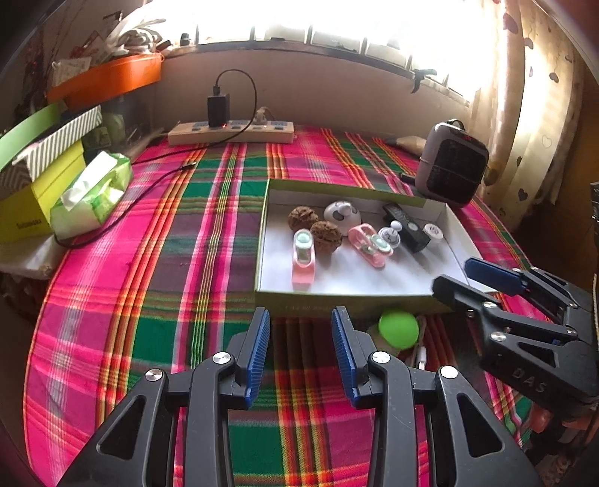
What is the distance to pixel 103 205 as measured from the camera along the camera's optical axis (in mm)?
200

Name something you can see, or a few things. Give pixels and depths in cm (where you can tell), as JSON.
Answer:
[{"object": "shallow box", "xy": [337, 302]}, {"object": "tissue pack", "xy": [94, 195]}, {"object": "orange tray", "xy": [109, 81]}, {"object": "green ball", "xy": [399, 330], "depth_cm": 14.4}, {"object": "power strip", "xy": [230, 133], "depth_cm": 37.7}, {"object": "black remote", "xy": [406, 227], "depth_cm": 23.5}]

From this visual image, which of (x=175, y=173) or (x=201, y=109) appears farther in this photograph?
(x=201, y=109)

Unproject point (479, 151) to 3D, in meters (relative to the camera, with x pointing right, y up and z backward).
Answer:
(0.284, 0.162, -0.253)

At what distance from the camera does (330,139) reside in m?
0.458

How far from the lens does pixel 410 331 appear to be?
14.4 centimetres

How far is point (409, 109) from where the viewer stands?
1.629ft

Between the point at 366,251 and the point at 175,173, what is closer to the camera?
the point at 366,251

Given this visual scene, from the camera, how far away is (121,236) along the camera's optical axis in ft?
0.668

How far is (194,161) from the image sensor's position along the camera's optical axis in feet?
1.068

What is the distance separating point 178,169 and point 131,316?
232mm

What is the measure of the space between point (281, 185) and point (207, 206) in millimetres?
91

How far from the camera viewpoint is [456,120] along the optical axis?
11.03 inches

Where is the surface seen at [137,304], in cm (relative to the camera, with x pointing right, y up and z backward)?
(-13.8, -4.3, -15.8)

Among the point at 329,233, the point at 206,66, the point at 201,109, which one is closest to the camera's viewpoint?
the point at 329,233

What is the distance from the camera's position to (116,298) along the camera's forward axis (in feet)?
0.515

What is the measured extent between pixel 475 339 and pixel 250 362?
0.224 meters

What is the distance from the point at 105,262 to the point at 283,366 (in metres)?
0.205
